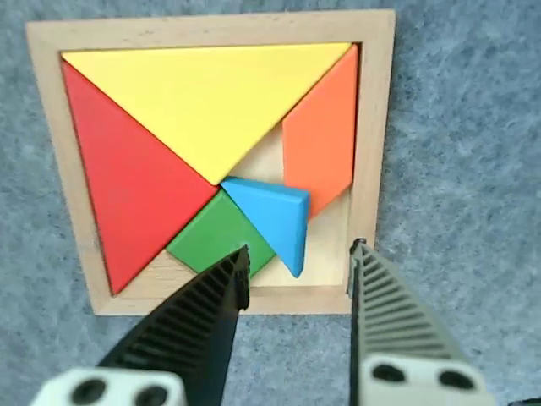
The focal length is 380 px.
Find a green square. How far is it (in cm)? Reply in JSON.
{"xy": [221, 228], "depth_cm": 15.3}
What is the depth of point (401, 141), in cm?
14.7
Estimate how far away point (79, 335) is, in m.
0.193
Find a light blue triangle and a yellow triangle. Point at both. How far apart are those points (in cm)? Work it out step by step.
Light blue triangle: pixel (276, 209), depth ≈ 14.2 cm
Yellow triangle: pixel (209, 101), depth ≈ 13.3 cm
Difference in the image plane ≈ 4.4 cm
Depth difference = 14.2 − 13.3 = 0.9 cm
Total distance = √(difference in the image plane² + depth difference²) = √(4.4² + 0.9²) = 4.5 cm
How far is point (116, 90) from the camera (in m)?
0.132
